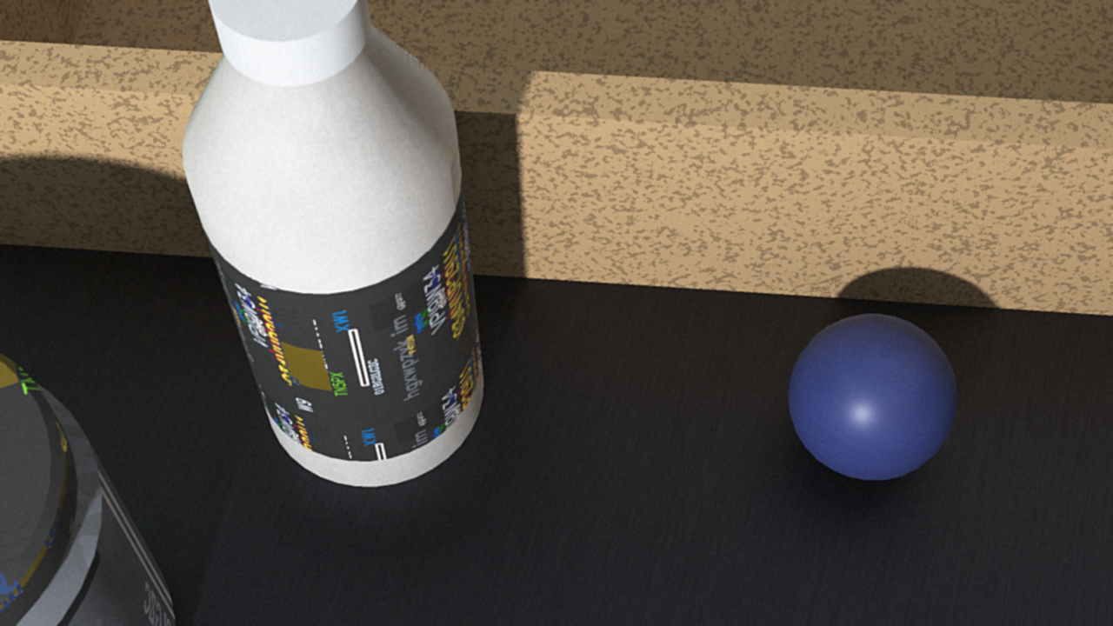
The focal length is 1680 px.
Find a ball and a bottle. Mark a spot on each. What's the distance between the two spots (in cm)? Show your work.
Ball: pixel (872, 396), depth ≈ 41.3 cm
Bottle: pixel (339, 236), depth ≈ 34.9 cm
Gap across the image ≈ 12.8 cm
Depth gap = 41.3 − 34.9 = 6.4 cm
Total distance = √(gap across the image² + depth gap²) = √(12.8² + 6.4²) = 14.3 cm
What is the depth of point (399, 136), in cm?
34.7
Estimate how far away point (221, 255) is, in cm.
37.0
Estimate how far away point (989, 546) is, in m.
0.435
